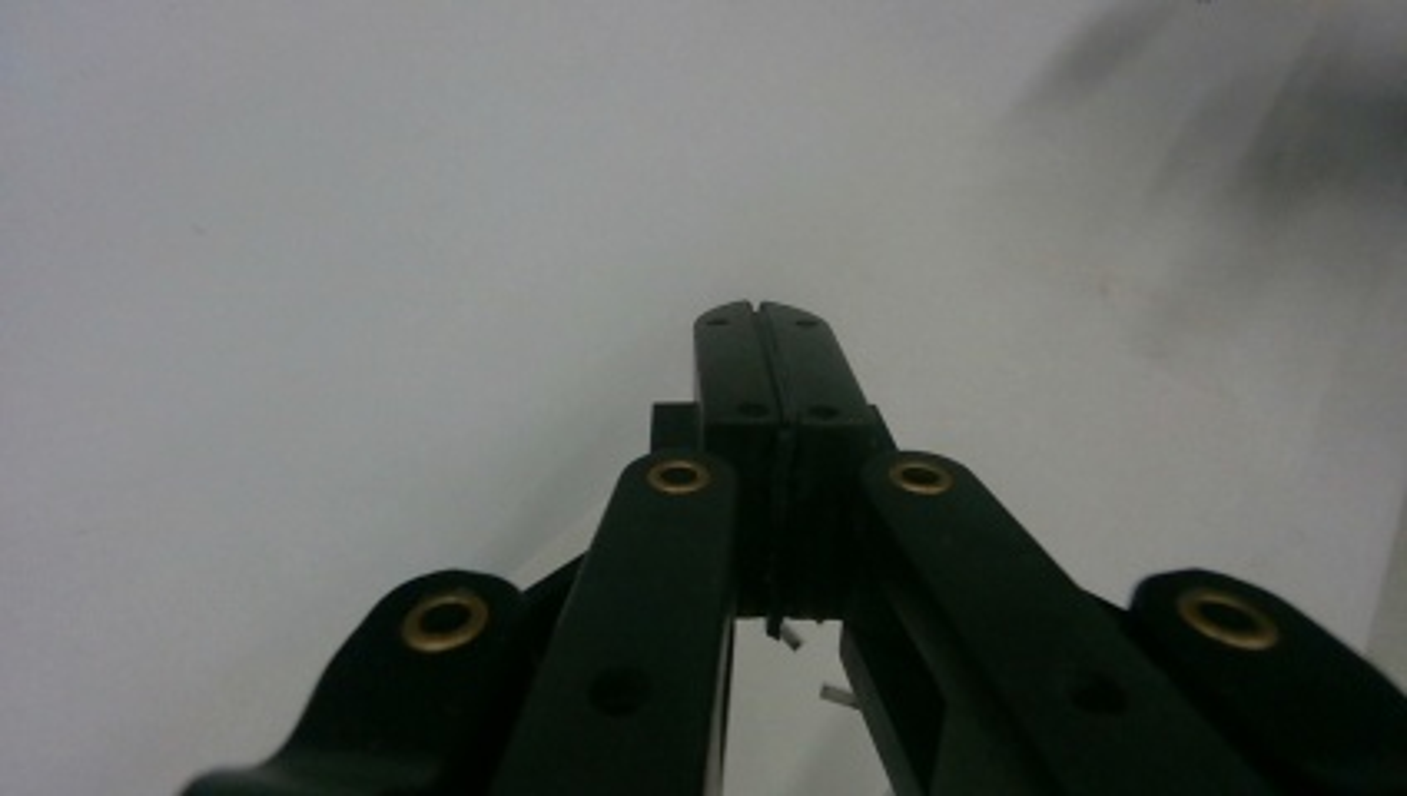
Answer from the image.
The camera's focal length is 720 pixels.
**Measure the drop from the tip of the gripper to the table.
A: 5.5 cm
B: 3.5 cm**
A

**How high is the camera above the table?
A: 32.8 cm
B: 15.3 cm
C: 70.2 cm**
B

